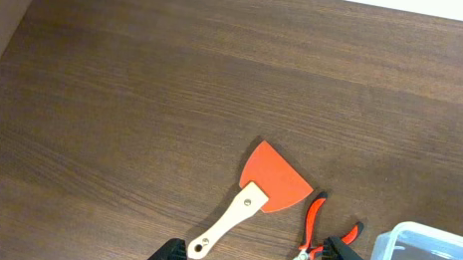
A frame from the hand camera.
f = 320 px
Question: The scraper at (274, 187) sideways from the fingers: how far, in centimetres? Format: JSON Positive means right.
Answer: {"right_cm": 2.3}

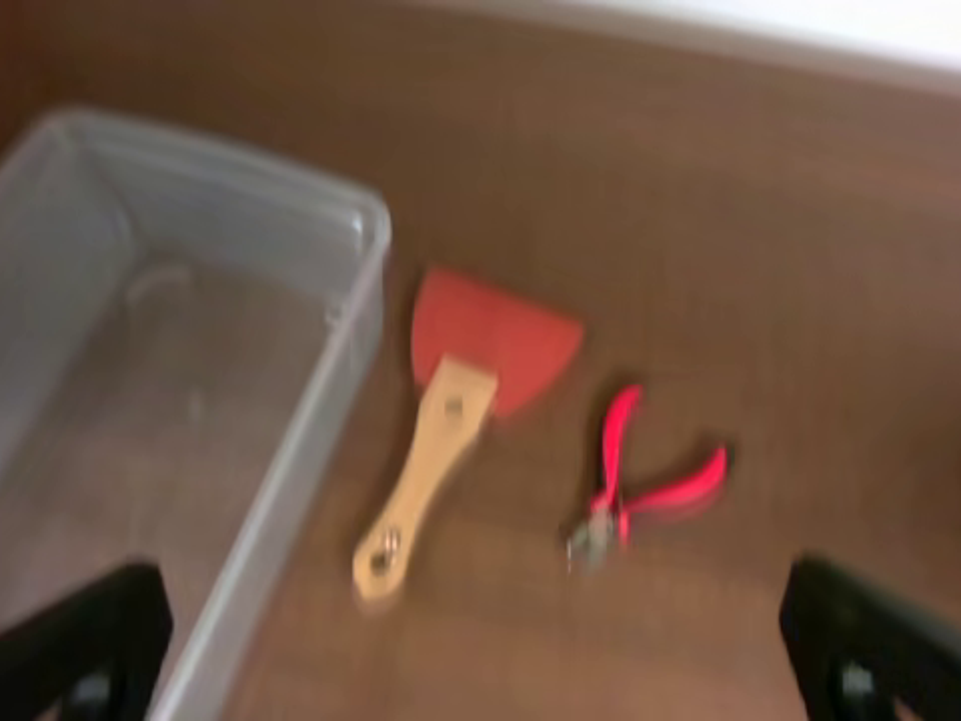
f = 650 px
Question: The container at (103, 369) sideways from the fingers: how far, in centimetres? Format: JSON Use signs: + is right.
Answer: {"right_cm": -21.6}

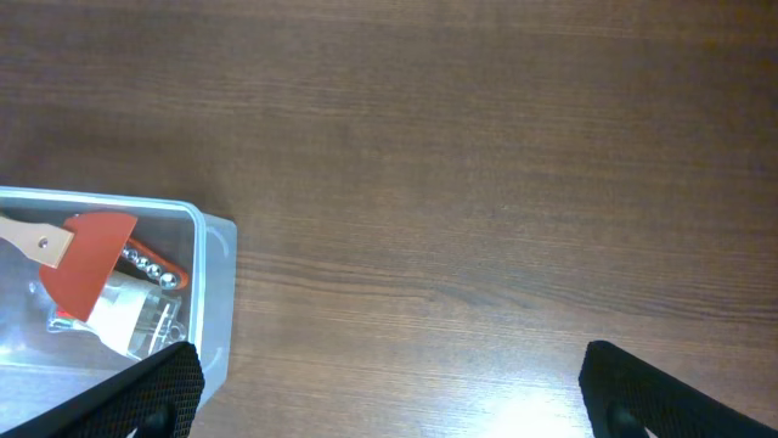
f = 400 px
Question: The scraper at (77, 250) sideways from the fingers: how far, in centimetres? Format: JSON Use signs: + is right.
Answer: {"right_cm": -28.1}

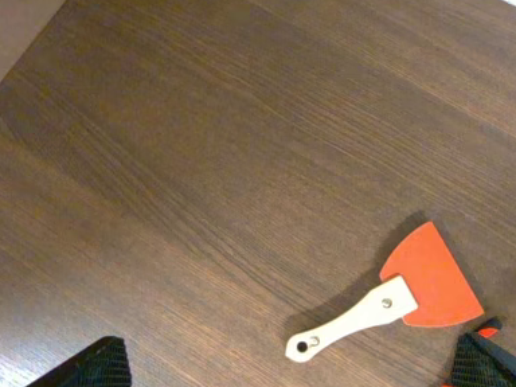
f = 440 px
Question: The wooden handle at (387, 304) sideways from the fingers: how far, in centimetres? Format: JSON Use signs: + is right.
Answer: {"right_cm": 8.8}

